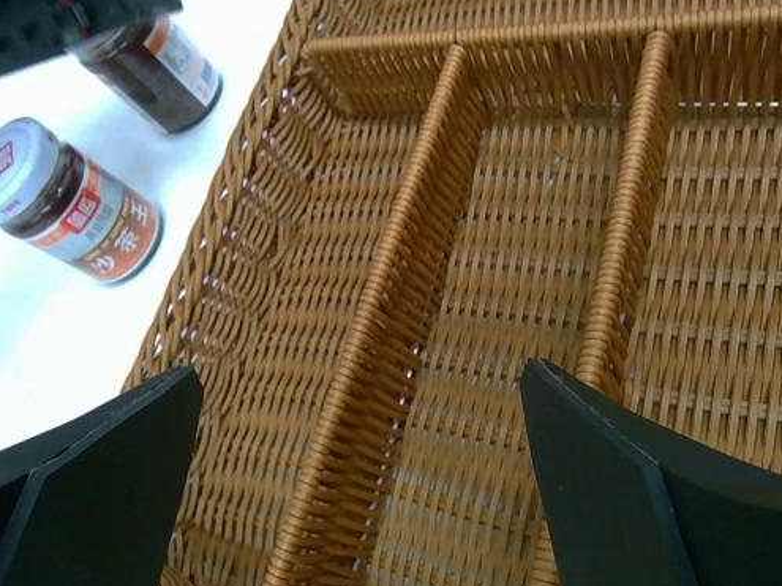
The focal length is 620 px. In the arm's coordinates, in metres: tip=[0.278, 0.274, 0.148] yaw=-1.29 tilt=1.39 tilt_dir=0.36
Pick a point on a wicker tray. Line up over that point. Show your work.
Wicker tray: pixel (572, 139)
Spot straight below the gripper: (495, 476)
Error right in the picture ≈ 0.054 m
Error up in the picture ≈ 0.149 m
Picture right, in the arm's axes = (cos(yaw), sin(yaw)) = (cos(-1.29), sin(-1.29)) = (0.277, -0.961)
Picture up, in the arm's axes = (-sin(yaw), cos(yaw)) = (0.961, 0.277)
Move = error right × picture right + error up × picture up = 0.054 × (0.277, -0.961) + 0.149 × (0.961, 0.277) = (0.158, -0.011) m
Target = tip + move = (0.278, 0.274) + (0.158, -0.011) = (0.436, 0.263) m
Length of the move = √(0.158² + (-0.011)²) = 0.158 m
Lined up already (within 0.02 m)? 0.158 ≥ 0.02, so no
